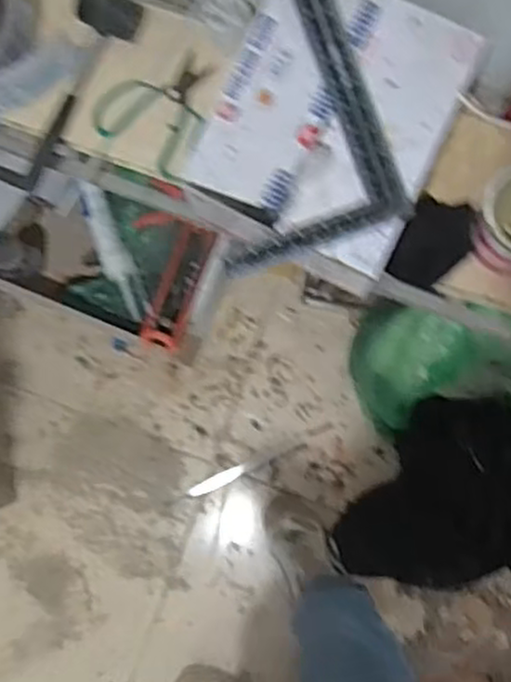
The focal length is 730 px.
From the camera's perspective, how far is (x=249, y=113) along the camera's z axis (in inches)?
29.47

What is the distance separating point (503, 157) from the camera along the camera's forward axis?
850 mm

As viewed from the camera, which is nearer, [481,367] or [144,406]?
[481,367]

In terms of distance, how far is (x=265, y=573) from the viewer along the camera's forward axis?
4.571 feet

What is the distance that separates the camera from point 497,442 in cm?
123.0

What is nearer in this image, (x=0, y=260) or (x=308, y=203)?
(x=308, y=203)

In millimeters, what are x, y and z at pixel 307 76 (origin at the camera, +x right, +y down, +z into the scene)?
(53, -267, 741)

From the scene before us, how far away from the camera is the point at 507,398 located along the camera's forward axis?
1.218 meters

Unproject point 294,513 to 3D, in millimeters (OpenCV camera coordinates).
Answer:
(74, 320, 1371)

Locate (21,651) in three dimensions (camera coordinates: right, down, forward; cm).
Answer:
(-44.5, 59.1, 140.9)

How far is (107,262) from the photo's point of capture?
4.538 feet

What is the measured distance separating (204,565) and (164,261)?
1.896 feet

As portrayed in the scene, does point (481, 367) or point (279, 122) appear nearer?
point (279, 122)

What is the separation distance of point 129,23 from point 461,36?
40.6 centimetres

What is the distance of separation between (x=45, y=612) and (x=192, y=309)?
65.9 centimetres

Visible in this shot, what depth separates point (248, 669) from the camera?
1.373m

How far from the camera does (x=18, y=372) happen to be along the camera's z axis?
145.6 cm

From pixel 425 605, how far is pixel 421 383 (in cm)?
42.8

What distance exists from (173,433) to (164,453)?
0.042 meters

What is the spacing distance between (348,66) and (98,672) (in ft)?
3.872

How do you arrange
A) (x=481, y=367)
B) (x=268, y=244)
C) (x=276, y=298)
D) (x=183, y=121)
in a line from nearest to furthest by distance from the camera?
(x=268, y=244), (x=183, y=121), (x=481, y=367), (x=276, y=298)

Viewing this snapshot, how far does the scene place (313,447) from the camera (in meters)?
1.399

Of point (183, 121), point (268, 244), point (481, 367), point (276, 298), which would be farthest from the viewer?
point (276, 298)
